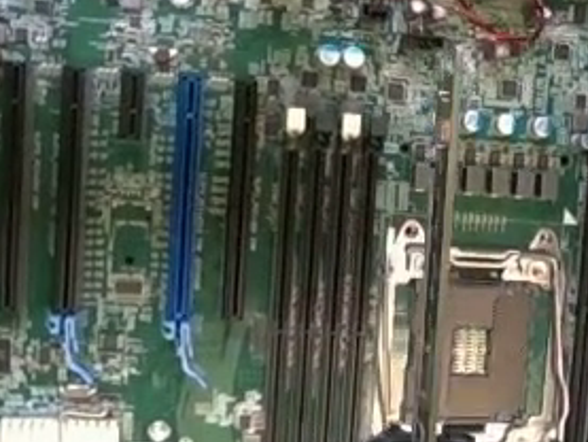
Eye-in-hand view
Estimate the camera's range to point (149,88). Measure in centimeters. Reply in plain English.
In this image, the depth of point (149,88) is roughly 31.6 centimeters.
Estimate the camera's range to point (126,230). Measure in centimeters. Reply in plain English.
In this image, the depth of point (126,230) is roughly 31.9 centimeters.
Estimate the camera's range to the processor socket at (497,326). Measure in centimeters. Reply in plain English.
In this image, the depth of the processor socket at (497,326) is roughly 33.3 centimeters.
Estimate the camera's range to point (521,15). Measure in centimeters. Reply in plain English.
In this image, the depth of point (521,15) is roughly 32.6 centimeters.
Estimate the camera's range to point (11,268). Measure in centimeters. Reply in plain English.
In this image, the depth of point (11,268) is roughly 30.6 centimeters.
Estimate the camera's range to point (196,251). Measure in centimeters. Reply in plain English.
In this image, the depth of point (196,251) is roughly 32.1 centimeters.
